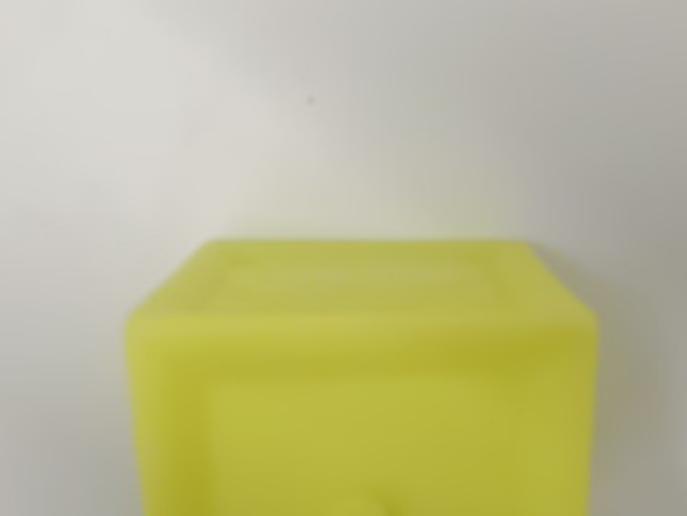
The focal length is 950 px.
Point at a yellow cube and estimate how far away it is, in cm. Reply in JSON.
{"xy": [363, 412], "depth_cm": 11.6}
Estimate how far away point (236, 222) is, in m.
0.16
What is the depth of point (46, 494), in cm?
17.4
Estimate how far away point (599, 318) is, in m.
0.16
